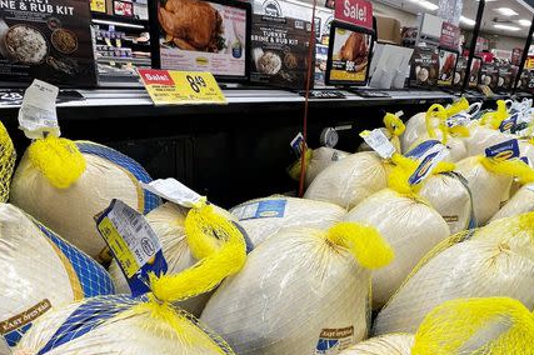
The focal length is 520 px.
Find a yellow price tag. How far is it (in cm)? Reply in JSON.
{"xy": [181, 86], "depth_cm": 103.5}
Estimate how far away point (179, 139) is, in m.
1.097
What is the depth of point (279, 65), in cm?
133.7
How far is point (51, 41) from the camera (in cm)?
89.5
